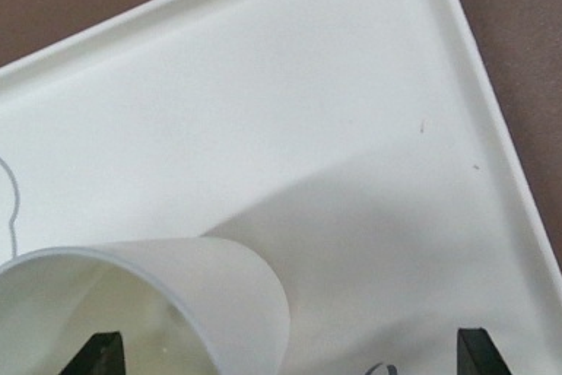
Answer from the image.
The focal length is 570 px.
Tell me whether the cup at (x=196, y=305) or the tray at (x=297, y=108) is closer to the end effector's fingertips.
Of the tray at (x=297, y=108) and the cup at (x=196, y=305), the fingertips are closer to the cup.

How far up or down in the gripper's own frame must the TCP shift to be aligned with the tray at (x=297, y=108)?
The up/down offset of the tray at (x=297, y=108) from the tool axis, in the gripper's own frame, is 6.4 cm up.

